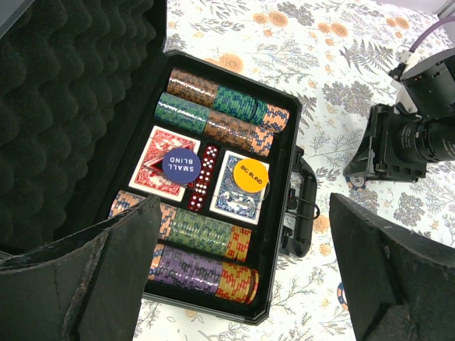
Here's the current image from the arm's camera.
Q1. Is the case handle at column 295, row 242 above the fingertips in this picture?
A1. No

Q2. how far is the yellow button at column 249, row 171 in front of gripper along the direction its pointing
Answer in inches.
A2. 6.8in

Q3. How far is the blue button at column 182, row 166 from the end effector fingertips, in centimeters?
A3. 24.2cm

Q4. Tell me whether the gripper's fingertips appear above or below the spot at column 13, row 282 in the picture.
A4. Above

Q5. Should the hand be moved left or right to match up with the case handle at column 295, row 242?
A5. Right

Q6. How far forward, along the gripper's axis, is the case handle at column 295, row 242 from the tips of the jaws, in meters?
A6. 0.095m

